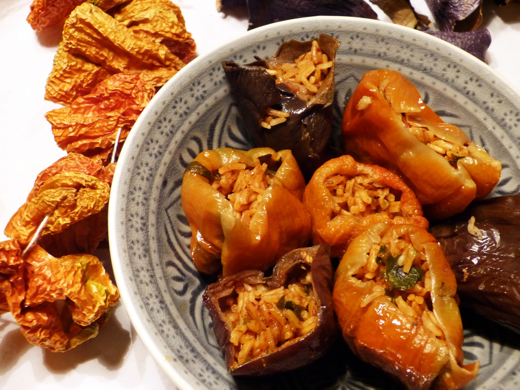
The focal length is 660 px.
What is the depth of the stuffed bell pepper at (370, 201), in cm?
32.8
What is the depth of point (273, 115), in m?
0.33
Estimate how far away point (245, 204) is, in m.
0.30
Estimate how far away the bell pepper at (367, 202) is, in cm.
32.8
